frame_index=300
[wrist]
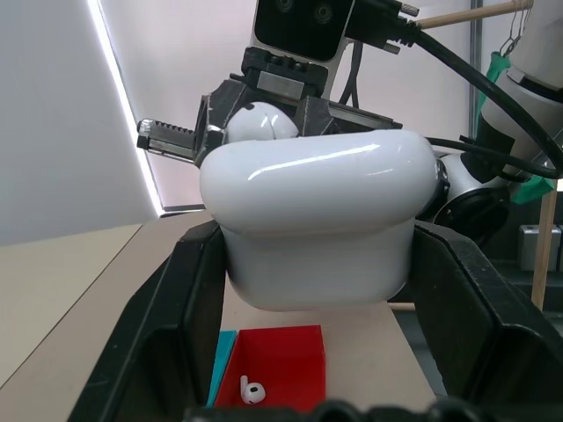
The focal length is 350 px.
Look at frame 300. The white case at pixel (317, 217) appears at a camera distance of 0.077 m.
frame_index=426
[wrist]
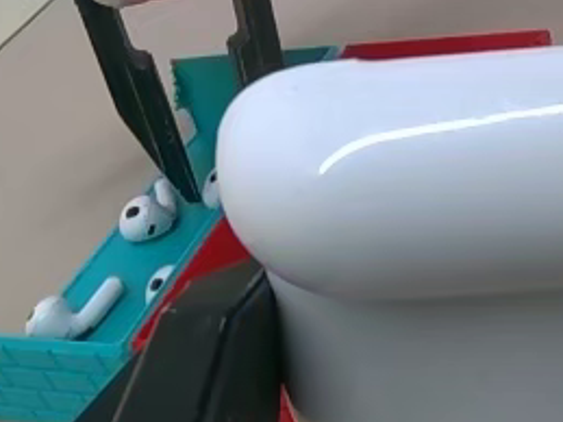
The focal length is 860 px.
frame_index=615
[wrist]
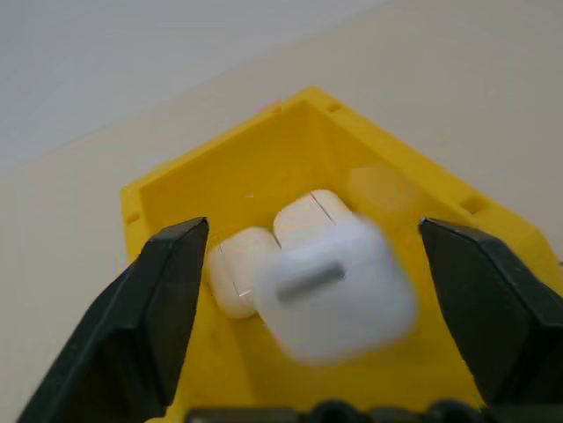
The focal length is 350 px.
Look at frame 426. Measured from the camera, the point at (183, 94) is 0.326 m away.
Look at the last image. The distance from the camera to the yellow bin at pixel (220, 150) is 0.166 m.
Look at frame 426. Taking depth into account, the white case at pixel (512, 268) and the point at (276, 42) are 0.200 m apart.
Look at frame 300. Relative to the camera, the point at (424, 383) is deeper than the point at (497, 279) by 0.185 m.
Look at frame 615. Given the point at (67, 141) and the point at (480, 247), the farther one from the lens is the point at (67, 141).
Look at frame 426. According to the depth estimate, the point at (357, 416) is 0.089 m from the camera.
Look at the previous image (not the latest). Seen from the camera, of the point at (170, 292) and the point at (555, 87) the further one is the point at (170, 292).
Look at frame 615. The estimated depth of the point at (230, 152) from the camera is 0.168 m.
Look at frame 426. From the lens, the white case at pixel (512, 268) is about 0.073 m away.
